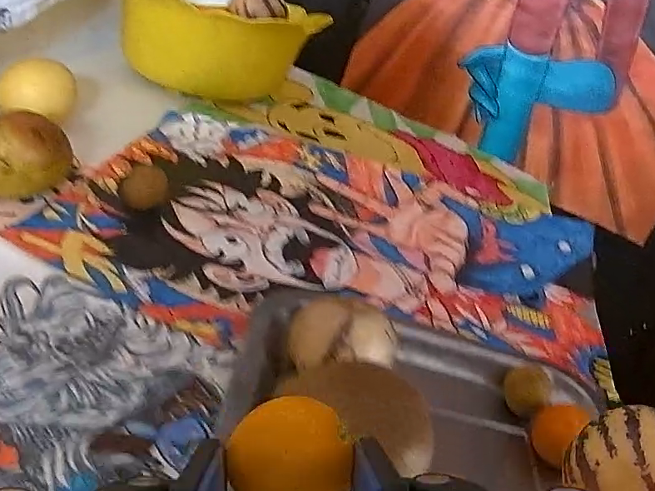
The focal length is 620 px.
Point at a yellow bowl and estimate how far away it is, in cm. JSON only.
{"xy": [213, 49], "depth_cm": 50.4}
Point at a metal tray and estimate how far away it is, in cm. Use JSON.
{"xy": [458, 369], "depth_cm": 32.4}
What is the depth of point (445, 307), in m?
0.379
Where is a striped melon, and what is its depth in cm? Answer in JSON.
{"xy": [635, 465], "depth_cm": 17.2}
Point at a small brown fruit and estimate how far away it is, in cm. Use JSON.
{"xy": [146, 184], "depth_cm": 36.1}
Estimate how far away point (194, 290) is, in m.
0.320
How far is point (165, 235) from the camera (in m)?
0.354
